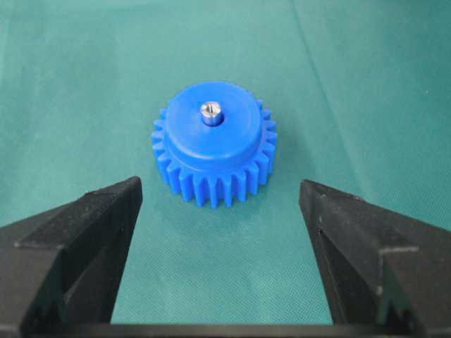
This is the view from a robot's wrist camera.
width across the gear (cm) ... 8
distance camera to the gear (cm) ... 27
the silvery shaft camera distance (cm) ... 28
